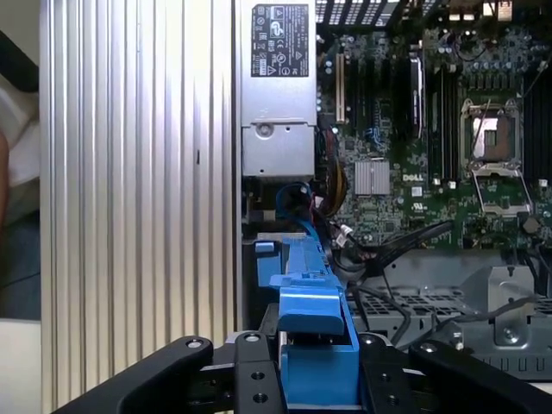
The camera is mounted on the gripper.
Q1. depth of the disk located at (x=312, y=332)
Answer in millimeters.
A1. 105

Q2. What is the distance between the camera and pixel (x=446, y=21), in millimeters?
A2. 418

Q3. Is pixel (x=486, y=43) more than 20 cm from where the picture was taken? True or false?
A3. true

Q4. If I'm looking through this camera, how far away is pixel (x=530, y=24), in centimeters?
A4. 43.0

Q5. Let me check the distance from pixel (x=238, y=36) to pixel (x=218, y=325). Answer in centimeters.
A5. 35.2

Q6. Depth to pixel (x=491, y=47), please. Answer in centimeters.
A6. 42.8

